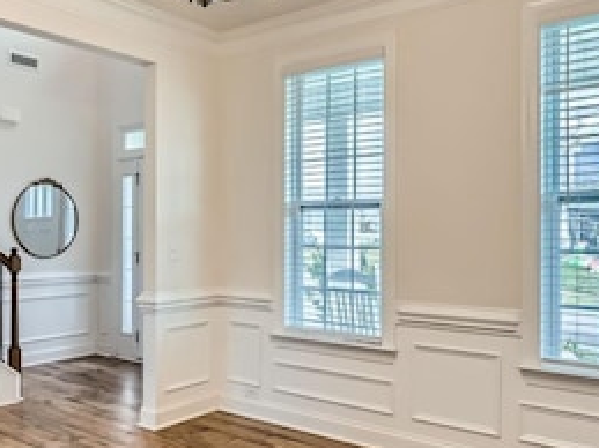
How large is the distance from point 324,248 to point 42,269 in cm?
339

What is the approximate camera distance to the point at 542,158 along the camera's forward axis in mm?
3533

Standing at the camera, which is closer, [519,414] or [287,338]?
[519,414]

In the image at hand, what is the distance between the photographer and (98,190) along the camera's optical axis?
680 centimetres

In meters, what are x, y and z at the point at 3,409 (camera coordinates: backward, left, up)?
(-4.50, 2.23, -1.40)

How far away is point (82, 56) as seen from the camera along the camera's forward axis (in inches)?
264

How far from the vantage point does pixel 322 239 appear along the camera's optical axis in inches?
169

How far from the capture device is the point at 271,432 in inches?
168

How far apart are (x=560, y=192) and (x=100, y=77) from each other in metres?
5.08

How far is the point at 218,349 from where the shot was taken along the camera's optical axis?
186 inches

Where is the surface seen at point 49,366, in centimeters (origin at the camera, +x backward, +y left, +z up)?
(-601, 248, -141)

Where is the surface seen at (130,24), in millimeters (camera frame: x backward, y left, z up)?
(-4053, 1106, 1284)

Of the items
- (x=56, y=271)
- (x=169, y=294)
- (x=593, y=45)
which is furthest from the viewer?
(x=56, y=271)

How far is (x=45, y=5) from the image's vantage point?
3.49m

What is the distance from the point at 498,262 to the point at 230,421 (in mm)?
2114

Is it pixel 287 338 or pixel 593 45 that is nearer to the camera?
pixel 593 45

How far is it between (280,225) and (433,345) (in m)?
1.28

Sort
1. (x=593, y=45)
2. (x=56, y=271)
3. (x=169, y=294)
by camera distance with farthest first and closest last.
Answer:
1. (x=56, y=271)
2. (x=169, y=294)
3. (x=593, y=45)

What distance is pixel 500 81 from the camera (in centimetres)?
367

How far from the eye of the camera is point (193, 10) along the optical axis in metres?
4.27

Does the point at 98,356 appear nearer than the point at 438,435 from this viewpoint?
No

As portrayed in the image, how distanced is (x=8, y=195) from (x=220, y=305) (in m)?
2.69

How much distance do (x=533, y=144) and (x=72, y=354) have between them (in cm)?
492
